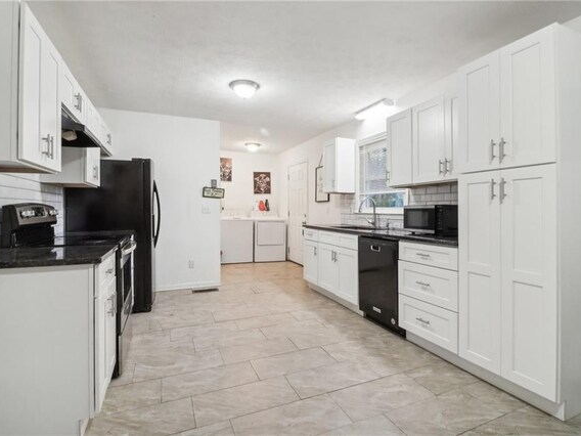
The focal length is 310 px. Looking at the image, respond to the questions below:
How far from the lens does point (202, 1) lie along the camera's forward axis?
2048 mm

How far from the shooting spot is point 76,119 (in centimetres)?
237

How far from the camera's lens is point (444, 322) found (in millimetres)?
2276

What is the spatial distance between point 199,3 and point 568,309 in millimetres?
2838

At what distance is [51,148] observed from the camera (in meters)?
1.76

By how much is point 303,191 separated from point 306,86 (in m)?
3.01

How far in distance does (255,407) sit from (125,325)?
1151mm

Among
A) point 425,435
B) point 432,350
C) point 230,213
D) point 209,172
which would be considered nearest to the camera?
point 425,435

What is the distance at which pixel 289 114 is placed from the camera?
4.39m

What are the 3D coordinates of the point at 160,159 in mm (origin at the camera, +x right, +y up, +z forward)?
(-1787, 808, 4391)

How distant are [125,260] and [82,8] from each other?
173cm

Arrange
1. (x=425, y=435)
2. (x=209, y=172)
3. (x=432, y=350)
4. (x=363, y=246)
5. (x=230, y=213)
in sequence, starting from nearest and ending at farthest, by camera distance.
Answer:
(x=425, y=435) → (x=432, y=350) → (x=363, y=246) → (x=209, y=172) → (x=230, y=213)

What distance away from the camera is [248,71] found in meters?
3.03

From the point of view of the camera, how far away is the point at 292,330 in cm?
298

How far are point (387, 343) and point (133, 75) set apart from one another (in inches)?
136

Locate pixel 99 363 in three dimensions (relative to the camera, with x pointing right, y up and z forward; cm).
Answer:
(-95, -72, 160)

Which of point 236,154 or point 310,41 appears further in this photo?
point 236,154

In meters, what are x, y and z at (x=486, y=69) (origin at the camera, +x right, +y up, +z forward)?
(1.26, 0.96, 1.98)

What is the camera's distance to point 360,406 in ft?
5.91

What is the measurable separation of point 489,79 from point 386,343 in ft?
6.98

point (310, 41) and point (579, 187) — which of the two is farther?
point (310, 41)

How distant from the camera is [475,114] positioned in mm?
2058
